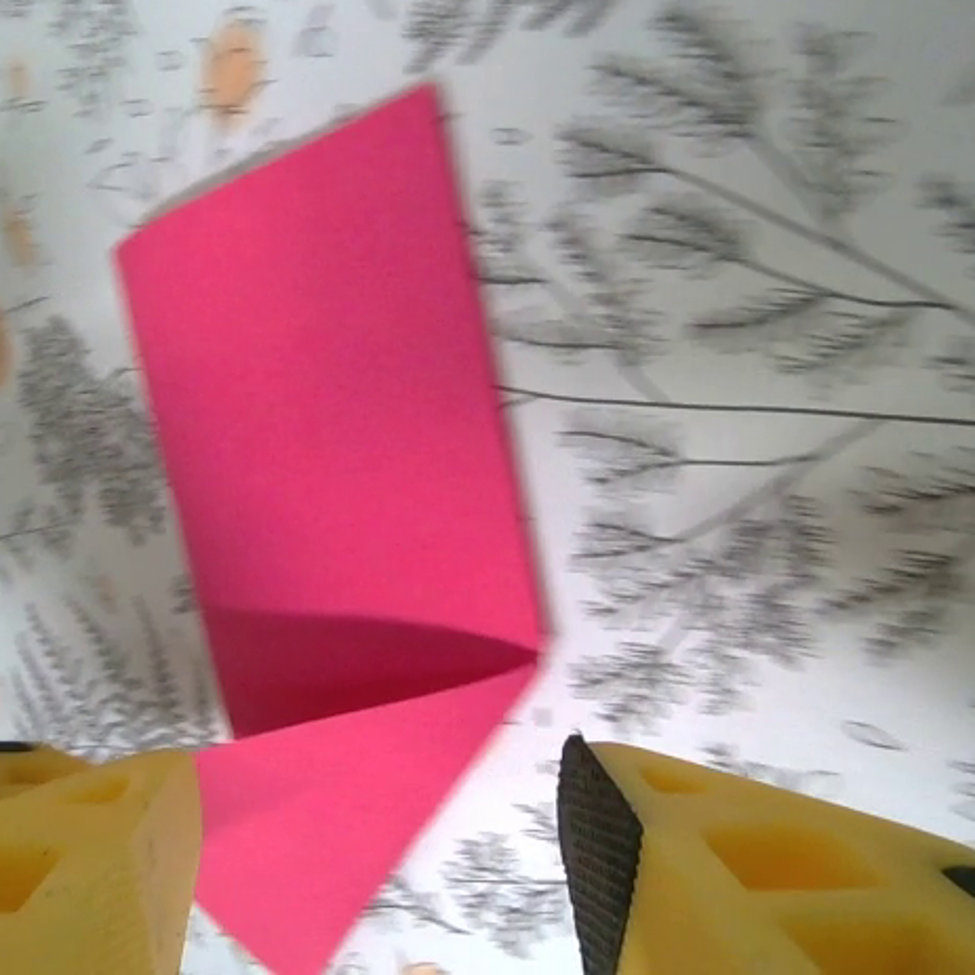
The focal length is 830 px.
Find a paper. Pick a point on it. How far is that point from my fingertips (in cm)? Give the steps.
Where the fingertips would meet: pixel (385, 782), depth ≈ 9.3 cm
Paper: pixel (306, 306), depth ≈ 16.0 cm
Forward = object depth - fingertip depth = 16.0 - 9.3 = 6.7 cm
Right of the fingertips ≈ -1.4 cm
Down from the fingertips ≈ -6.7 cm
Total distance = √(forward² + right² + down²) = √(6.7² + (-1.4)² + (-6.7)²) = 9.6 cm
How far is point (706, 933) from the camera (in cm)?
5.8
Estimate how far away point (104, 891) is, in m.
0.062
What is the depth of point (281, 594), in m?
0.183
